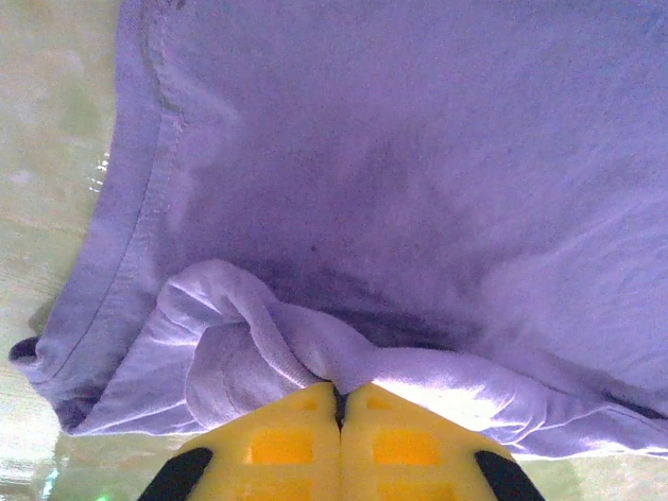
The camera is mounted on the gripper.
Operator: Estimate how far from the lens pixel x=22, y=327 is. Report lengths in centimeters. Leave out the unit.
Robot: 17.7
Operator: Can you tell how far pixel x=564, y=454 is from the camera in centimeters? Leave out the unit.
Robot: 26.5
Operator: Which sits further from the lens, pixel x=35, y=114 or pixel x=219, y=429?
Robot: pixel x=35, y=114
